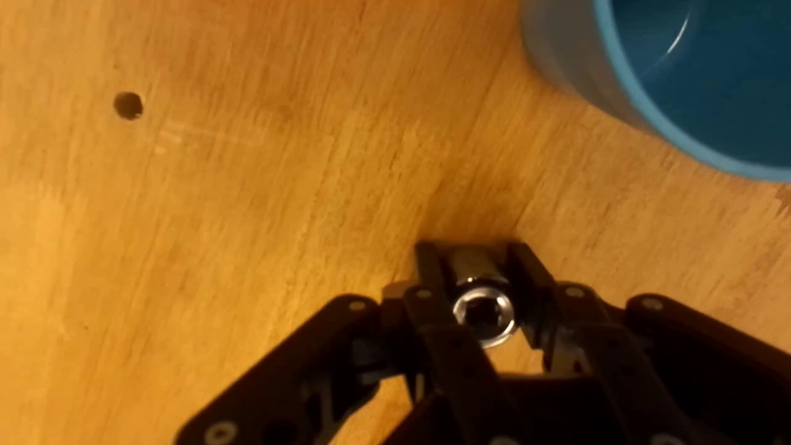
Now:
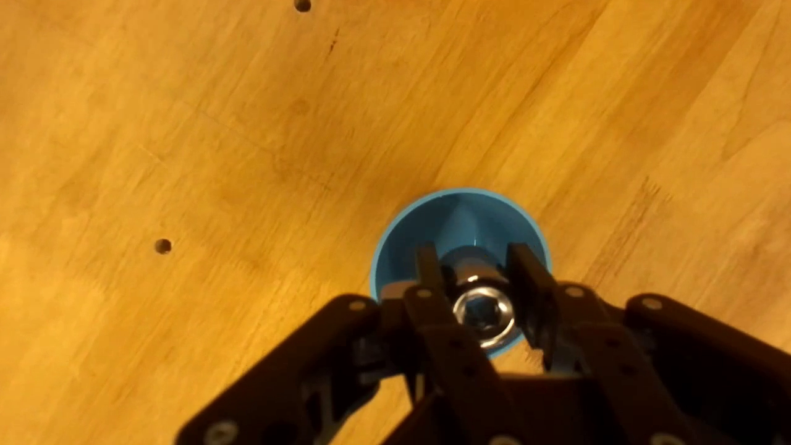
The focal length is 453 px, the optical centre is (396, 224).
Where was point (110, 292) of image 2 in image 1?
[70, 197]
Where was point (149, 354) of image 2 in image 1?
[155, 287]
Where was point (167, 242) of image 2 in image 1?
[133, 97]
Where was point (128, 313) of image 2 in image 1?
[107, 228]
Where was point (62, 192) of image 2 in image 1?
out of view
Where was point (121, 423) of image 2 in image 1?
[144, 391]
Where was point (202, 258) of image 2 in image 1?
[196, 116]
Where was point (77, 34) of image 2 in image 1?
out of view
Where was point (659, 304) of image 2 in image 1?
on the gripper
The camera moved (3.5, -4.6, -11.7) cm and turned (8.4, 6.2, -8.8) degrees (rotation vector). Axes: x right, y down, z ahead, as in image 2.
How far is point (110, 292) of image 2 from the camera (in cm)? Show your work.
Same point in image 1: (70, 197)
Lens distortion: small
With the camera's turn undone = (70, 197) rotated by (-8.4, -6.2, 8.8) degrees = (-5, 206)
Shift in x = -5 − 110 = -115 px
Pixels from centre = -5 − 396 = -401 px
Depth = (focal length × move right − pixels from centre × move ahead) ÷ shift = (453 × 3.5 − (-401) × (-11.7)) ÷ (-115) = (1585.5 − 4691.7) ÷ (-115) = -3106.2 ÷ (-115) = 27.0 cm
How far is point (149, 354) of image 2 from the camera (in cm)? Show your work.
Same point in image 1: (155, 287)
Lens distortion: small
With the camera's turn undone = (155, 287) rotated by (-8.4, -6.2, 8.8) degrees = (67, 317)
Shift in x = 67 − 149 = -82 px
Pixels from centre = 67 − 396 = -329 px
Depth = (focal length × move right − pixels from centre × move ahead) ÷ shift = (453 × 3.5 − (-329) × (-11.7)) ÷ (-82) = (1585.5 − 3849.3) ÷ (-82) = -2263.8 ÷ (-82) = 27.6 cm
